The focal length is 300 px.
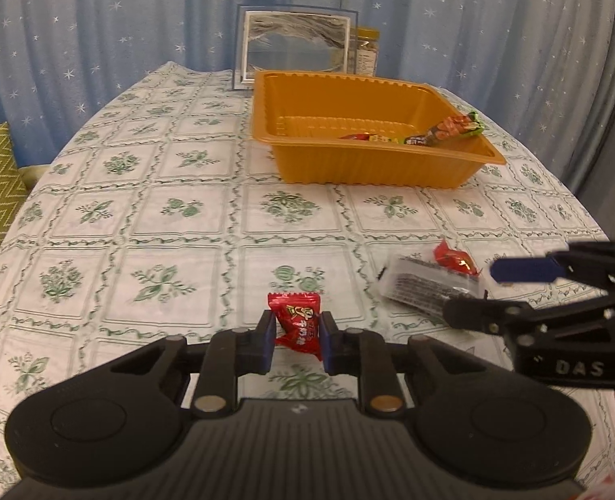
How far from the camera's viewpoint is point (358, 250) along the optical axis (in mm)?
244

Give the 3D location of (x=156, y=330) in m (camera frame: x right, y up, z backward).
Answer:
(-0.099, -0.053, -0.176)

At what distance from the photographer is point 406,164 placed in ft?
0.910

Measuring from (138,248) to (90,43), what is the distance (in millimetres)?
739

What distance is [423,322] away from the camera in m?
0.199

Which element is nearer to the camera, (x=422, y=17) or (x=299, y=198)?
(x=299, y=198)

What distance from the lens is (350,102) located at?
39.6cm

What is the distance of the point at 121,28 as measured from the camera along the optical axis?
492mm

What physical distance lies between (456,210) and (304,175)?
0.552ft

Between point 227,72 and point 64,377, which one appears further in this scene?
point 227,72

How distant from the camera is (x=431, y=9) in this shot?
551 mm

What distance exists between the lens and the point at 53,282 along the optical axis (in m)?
0.184

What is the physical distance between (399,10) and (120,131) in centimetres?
73.9

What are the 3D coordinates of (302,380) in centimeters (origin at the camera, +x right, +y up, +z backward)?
(-0.3, -7.7, -16.6)

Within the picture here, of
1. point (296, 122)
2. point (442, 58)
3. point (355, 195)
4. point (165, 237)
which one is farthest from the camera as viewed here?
point (442, 58)

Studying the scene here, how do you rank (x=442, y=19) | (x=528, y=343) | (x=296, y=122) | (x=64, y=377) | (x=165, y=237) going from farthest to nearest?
(x=442, y=19) > (x=296, y=122) > (x=165, y=237) > (x=64, y=377) > (x=528, y=343)

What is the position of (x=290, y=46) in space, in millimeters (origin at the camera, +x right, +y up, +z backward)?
(-27, 356, -441)

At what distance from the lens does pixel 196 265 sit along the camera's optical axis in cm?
21.7

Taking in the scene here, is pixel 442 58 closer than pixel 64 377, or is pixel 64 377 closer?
pixel 64 377

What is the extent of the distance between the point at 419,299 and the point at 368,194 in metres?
0.138

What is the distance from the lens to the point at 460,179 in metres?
0.309

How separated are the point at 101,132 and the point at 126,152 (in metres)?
0.108

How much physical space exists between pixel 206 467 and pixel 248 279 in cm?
17.6
